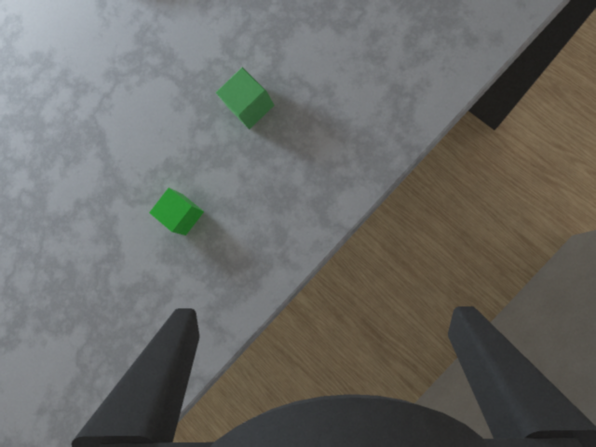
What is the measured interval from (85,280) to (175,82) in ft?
0.75

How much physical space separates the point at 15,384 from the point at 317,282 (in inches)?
33.72

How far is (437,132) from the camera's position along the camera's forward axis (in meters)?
0.39

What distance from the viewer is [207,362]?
1.296 feet

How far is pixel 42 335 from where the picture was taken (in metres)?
0.43

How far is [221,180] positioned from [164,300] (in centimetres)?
13.2

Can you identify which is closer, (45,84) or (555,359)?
(45,84)

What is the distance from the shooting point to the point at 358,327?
3.845ft

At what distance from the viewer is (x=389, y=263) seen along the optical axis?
1.18m

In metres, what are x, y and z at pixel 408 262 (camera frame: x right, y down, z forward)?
(0.313, 0.110, 1.173)

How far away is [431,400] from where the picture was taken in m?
1.02

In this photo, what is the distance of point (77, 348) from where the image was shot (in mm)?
420

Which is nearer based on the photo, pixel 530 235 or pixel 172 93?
pixel 172 93

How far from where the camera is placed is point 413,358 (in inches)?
44.72

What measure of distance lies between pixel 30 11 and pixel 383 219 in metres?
0.94

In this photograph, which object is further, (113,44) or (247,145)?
(113,44)

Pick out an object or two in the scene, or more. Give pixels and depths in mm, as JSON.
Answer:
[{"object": "block", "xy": [245, 98], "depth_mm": 387}]

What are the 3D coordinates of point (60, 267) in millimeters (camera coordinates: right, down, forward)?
(-251, 47, 436)
